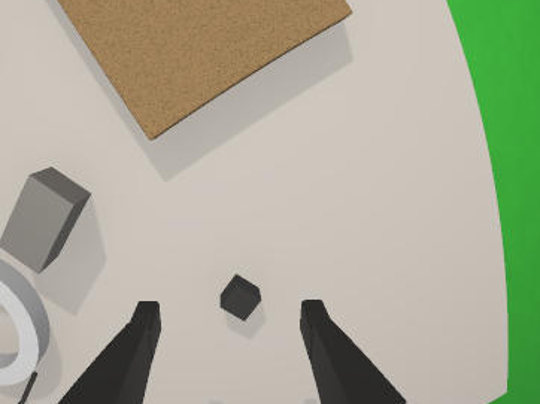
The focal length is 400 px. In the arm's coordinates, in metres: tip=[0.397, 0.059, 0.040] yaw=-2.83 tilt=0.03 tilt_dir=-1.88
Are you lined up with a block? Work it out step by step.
Block: at (240, 297)
Going straight down, the gripper lands at: (227, 245)
Offset right in the image ~ 0.009 m
Offset up in the image ~ -0.029 m
Image right, in the arm's axes = (cos(yaw), sin(yaw)) = (cos(-2.83), sin(-2.83)) = (-0.952, -0.307)
Image up, in the arm's axes = (-sin(yaw), cos(yaw)) = (0.307, -0.952)
Move = offset right * image right + offset up * image up = 0.009 * (-0.952, -0.307) + (-0.029) * (0.307, -0.952) = (-0.017, 0.025) m
Target = tip + move = (0.397, 0.059) + (-0.017, 0.025) = (0.380, 0.084) m
Distance to move = sqrt((-0.017)**2 + 0.025**2) = 0.030 m
Lined up (within 0.02 m)? 0.030 >= 0.02, so no
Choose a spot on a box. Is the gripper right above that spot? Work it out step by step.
Box: at (187, 9)
Going straight down, the gripper lands at: (227, 245)
Offset right in the image ~ -0.023 m
Offset up in the image ~ 0.150 m
Image right, in the arm's axes = (cos(yaw), sin(yaw)) = (cos(-2.83), sin(-2.83)) = (-0.952, -0.307)
Image up, in the arm's axes = (-sin(yaw), cos(yaw)) = (0.307, -0.952)
Move = offset right * image right + offset up * image up = -0.023 * (-0.952, -0.307) + 0.150 * (0.307, -0.952) = (0.068, -0.136) m
Target = tip + move = (0.397, 0.059) + (0.068, -0.136) = (0.465, -0.077) m
Distance to move = sqrt(0.068**2 + (-0.136)**2) = 0.152 m
Lined up (within 0.02 m)? 0.152 >= 0.02, so no
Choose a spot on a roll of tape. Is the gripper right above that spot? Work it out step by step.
Roll of tape: at (11, 295)
Going straight down, the gripper lands at: (227, 245)
Offset right in the image ~ -0.154 m
Offset up in the image ~ -0.031 m
Image right, in the arm's axes = (cos(yaw), sin(yaw)) = (cos(-2.83), sin(-2.83)) = (-0.952, -0.307)
Image up, in the arm's axes = (-sin(yaw), cos(yaw)) = (0.307, -0.952)
Move = offset right * image right + offset up * image up = -0.154 * (-0.952, -0.307) + (-0.031) * (0.307, -0.952) = (0.137, 0.077) m
Target = tip + move = (0.397, 0.059) + (0.137, 0.077) = (0.534, 0.136) m
Distance to move = sqrt(0.137**2 + 0.077**2) = 0.157 m
Lined up (within 0.02 m)? 0.157 >= 0.02, so no
